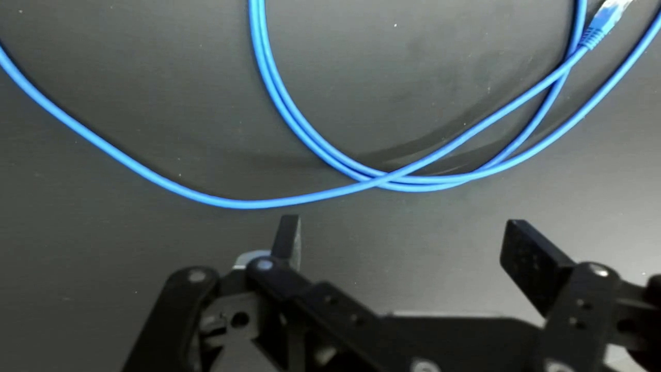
> What distance separates the surface at <41, 269> from the camera, in cm? Just the number.
29.1
> From where the camera sits, does the surface at <425, 264> lie nearer than the surface at <206, 176>?
no
> Give me the depth of the surface at <471, 227>. Report lengths in cm. Just the number.
32.0
> Compute the norm of the vector from the surface at <206, 176> to the surface at <162, 215>. Report lengths in cm. Just the number.
4.6
